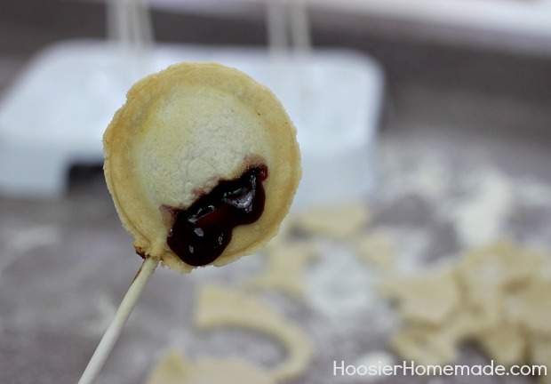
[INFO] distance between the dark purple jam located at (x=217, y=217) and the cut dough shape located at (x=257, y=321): 16.6cm
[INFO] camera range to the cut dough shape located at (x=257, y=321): 53.6cm
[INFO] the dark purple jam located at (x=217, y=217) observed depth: 38.0cm
